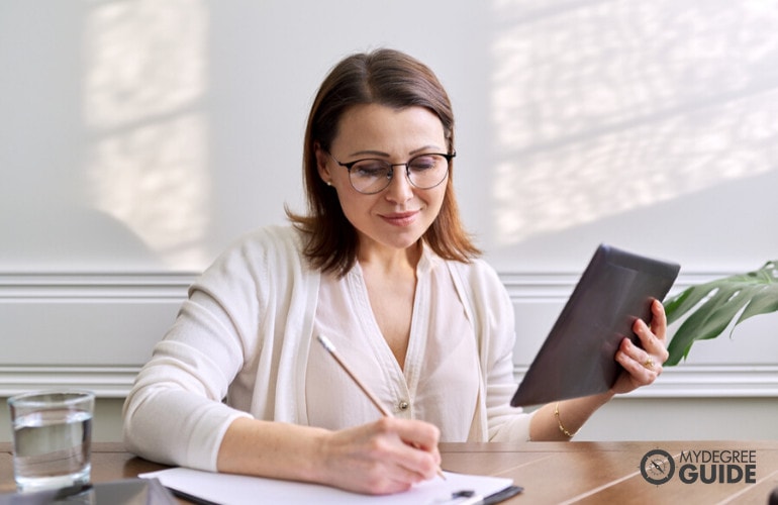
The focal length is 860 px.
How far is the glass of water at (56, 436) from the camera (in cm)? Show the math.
Edges: (51, 392), (51, 490)
Actual span ≈ 10.7 cm
Apparent span = 490 - 392 = 98 px
Depth = focal length * actual span / apparent span = 860 * 10.7 / 98 = 93.9 cm
